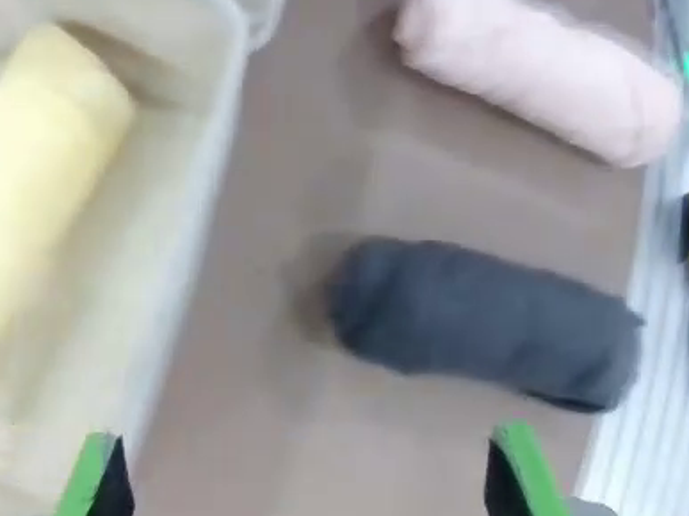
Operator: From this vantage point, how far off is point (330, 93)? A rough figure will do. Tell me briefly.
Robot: Close to 42 centimeters.
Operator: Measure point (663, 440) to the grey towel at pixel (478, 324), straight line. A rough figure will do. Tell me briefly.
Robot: Straight line: 42 centimeters.
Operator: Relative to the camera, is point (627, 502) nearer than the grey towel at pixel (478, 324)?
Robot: No.
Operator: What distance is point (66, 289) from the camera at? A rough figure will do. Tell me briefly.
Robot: Estimated at 36 centimeters.
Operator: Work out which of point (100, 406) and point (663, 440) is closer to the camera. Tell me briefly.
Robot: Point (100, 406) sits closer.
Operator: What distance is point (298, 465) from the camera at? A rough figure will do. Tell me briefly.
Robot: The depth is 38 centimeters.
